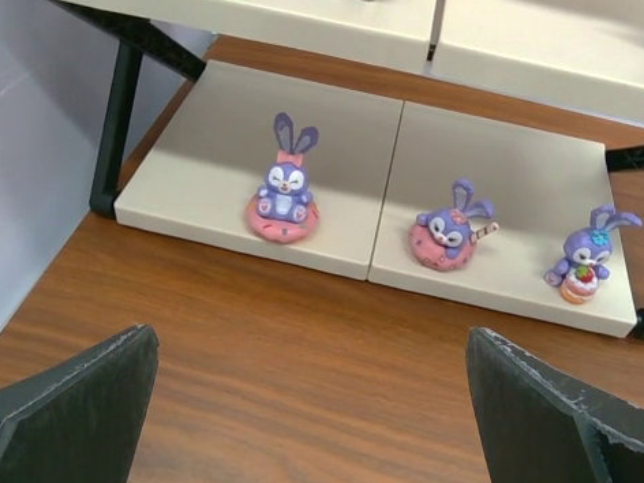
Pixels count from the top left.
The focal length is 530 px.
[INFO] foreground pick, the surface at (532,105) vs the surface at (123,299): surface at (123,299)
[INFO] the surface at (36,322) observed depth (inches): 16.6
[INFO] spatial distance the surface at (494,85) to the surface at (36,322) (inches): 14.8
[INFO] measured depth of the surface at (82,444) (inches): 4.1
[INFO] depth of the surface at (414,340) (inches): 17.2
